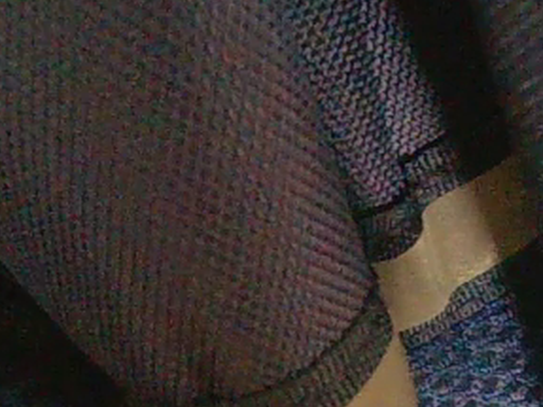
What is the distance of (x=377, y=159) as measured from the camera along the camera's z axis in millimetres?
71

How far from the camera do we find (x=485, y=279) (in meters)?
0.079

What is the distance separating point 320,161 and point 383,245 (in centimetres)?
1.5

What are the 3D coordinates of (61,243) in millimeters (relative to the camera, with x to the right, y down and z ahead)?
(-18, 3, 63)

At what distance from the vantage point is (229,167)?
60mm

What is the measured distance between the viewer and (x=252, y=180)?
0.061 metres

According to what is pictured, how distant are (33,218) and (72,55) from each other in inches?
0.57

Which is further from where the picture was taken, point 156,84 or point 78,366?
point 78,366

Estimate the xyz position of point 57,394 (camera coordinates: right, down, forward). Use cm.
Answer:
(-2.4, 2.2, 8.3)

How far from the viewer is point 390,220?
0.073 metres

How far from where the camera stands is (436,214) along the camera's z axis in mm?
75

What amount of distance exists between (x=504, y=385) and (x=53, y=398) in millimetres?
51

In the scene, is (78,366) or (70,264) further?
(78,366)

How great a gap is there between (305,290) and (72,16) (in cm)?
2.8

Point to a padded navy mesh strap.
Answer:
[159,129]

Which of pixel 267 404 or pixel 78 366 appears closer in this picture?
pixel 267 404

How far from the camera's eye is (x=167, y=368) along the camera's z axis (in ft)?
0.219

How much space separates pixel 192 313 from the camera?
0.064 metres
